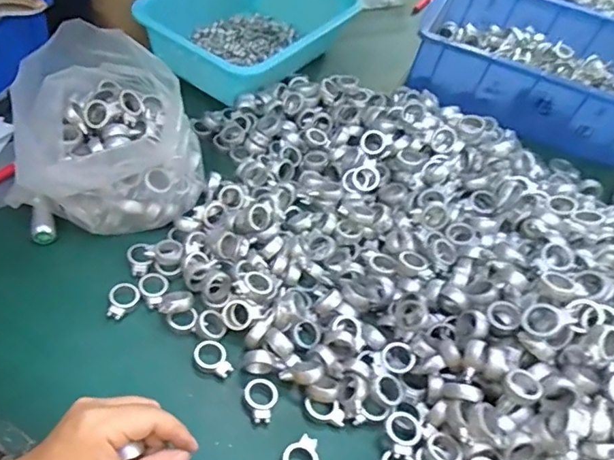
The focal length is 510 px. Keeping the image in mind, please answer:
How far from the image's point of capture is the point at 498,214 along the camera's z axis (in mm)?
534

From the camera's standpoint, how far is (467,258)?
0.488 metres

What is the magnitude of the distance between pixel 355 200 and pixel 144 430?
314 mm

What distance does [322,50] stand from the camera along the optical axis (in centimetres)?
72.7

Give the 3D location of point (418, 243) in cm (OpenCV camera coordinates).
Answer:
(9.9, 1.5, 50.1)

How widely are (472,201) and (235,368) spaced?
29.3 cm

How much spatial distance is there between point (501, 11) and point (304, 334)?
0.596 m

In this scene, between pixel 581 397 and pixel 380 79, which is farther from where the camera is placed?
pixel 380 79

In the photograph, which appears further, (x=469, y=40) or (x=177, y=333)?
(x=469, y=40)

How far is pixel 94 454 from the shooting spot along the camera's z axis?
0.914ft

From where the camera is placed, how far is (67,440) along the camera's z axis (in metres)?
0.278

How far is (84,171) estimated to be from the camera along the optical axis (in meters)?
0.436

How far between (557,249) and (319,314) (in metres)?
0.202

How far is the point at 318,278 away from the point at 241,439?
0.162m

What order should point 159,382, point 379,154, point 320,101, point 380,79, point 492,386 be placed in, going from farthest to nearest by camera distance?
point 380,79 > point 320,101 > point 379,154 > point 492,386 > point 159,382

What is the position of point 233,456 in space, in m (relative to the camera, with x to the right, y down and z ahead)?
(-0.054, 0.168, 0.364)

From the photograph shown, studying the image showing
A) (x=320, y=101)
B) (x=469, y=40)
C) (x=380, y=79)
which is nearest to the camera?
(x=320, y=101)

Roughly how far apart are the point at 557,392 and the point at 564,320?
0.058m

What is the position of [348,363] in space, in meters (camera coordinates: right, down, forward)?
(0.032, 0.108, 0.414)

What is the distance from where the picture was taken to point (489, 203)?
55.1 centimetres

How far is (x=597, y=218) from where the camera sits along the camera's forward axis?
0.506 metres

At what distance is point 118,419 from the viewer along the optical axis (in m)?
0.292

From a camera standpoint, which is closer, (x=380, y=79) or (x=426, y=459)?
(x=426, y=459)
